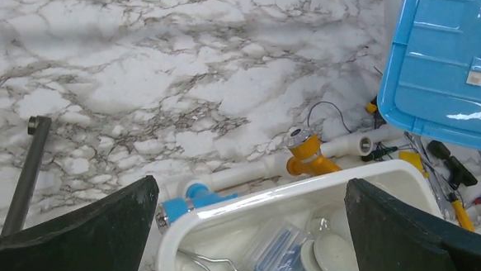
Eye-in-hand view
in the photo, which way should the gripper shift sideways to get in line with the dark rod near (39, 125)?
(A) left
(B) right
A
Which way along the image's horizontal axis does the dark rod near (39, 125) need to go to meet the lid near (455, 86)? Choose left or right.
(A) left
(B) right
B
